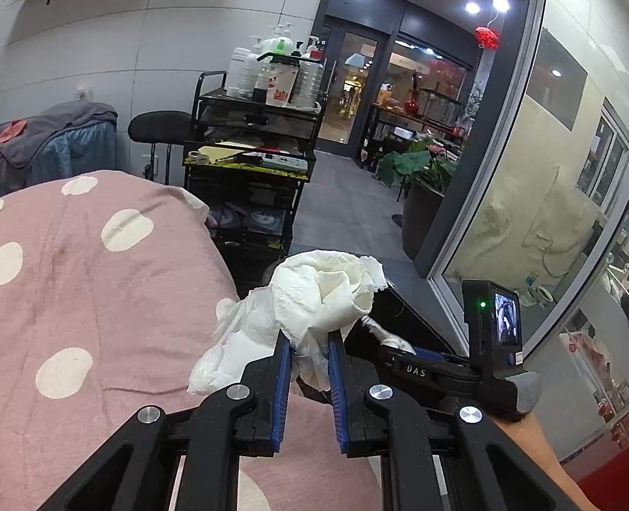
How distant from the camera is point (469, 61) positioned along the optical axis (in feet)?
11.301

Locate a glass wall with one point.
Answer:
(549,182)

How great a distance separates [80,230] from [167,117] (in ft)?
2.784

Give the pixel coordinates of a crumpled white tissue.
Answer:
(329, 291)

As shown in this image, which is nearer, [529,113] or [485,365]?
[485,365]

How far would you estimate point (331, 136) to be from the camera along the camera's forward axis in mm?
4253

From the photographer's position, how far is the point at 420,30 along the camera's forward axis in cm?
319.9

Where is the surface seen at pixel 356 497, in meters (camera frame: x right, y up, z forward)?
(0.033, -0.182, 0.164)

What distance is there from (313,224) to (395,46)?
329.1 cm

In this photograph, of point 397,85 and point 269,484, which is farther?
point 397,85

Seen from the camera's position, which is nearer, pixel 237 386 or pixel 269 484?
pixel 237 386

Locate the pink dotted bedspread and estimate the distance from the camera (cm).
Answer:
(72,277), 24.8 cm

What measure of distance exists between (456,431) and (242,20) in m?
1.337

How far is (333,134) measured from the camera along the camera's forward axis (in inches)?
167.15

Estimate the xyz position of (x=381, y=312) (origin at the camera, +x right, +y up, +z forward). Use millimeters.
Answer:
(112, -95, 478)

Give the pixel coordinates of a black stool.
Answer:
[158, 127]

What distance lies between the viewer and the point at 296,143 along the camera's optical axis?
785 mm

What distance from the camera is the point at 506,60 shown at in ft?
3.374

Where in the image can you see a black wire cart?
(253,148)

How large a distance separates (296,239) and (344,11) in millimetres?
3513

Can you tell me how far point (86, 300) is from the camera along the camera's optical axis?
0.795ft

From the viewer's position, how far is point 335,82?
377.6cm

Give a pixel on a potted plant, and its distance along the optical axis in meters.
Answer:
(425,191), 1.916 meters
